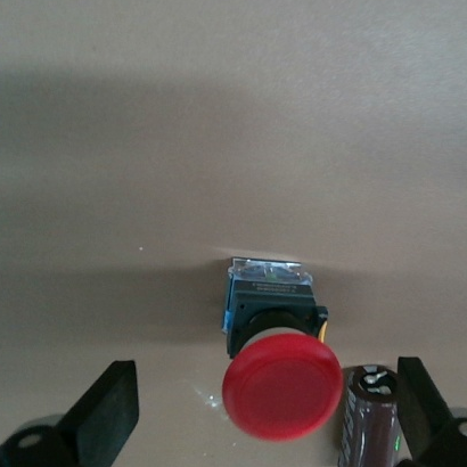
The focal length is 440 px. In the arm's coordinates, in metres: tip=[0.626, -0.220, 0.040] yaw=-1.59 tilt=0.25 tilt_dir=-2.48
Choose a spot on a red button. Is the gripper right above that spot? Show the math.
Red button: at (281, 384)
Where the gripper would land: (269, 368)
Offset right in the image ≈ 0.002 m
Offset up in the image ≈ 0.013 m, after correcting for the viewing angle (in raw pixels, the point is below the landing spot)
Image right, in the arm's axes = (cos(yaw), sin(yaw)) = (cos(-1.59), sin(-1.59)) = (-0.019, -1.000)
Image up, in the arm's axes = (-sin(yaw), cos(yaw)) = (1.000, -0.019)
Move = offset right * image right + offset up * image up = 0.002 * (-0.019, -1.000) + 0.013 * (1.000, -0.019) = (0.013, -0.002) m
New position = tip + move = (0.626, -0.220) + (0.013, -0.002) = (0.639, -0.222) m
Distance to move = sqrt(0.013^2 + (-0.002)^2) = 0.013 m
Lined up (within 0.02 m)? 0.013 < 0.02, so yes
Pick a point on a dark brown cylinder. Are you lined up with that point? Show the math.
Dark brown cylinder: at (368, 422)
Where the gripper would land: (269, 368)
Offset right in the image ≈ 0.049 m
Offset up in the image ≈ -0.059 m
Image right, in the arm's axes = (cos(yaw), sin(yaw)) = (cos(-1.59), sin(-1.59)) = (-0.019, -1.000)
Image up, in the arm's axes = (-sin(yaw), cos(yaw)) = (1.000, -0.019)
Move = offset right * image right + offset up * image up = 0.049 * (-0.019, -1.000) + (-0.059) * (1.000, -0.019) = (-0.060, -0.048) m
New position = tip + move = (0.626, -0.220) + (-0.060, -0.048) = (0.566, -0.268) m
Distance to move = sqrt((-0.060)^2 + (-0.048)^2) = 0.077 m
Lined up (within 0.02 m)? 0.077 >= 0.02, so no
